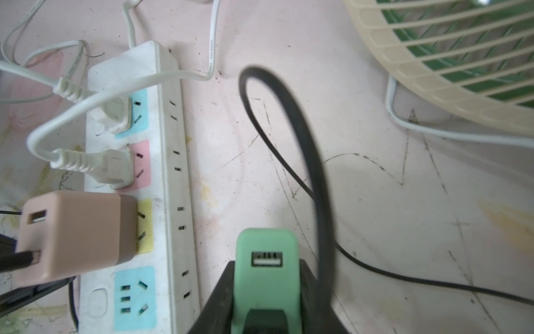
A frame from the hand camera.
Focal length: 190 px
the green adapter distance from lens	7.5 centimeters
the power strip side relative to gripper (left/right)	Left
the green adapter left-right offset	0.1 centimeters to the right
